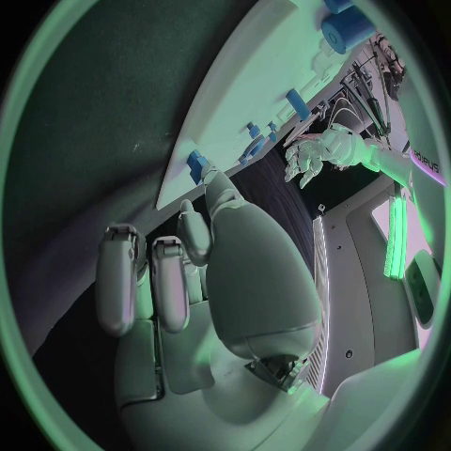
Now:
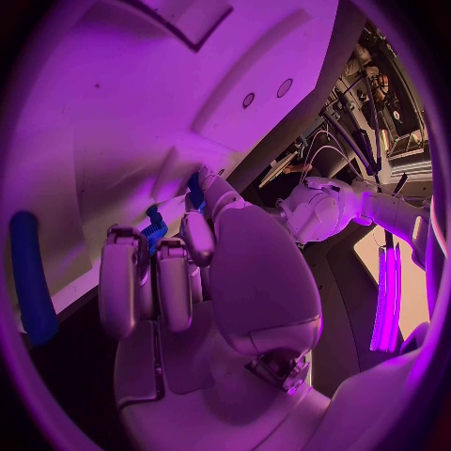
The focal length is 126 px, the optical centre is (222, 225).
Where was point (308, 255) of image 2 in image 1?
[328, 217]
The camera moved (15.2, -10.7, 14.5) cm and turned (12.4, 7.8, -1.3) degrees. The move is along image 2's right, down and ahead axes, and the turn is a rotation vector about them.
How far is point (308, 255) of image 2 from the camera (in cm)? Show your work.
In image 1: (328, 217)
Lens distortion: too large to triangulate
Depth by eye ≈ 258.2 cm
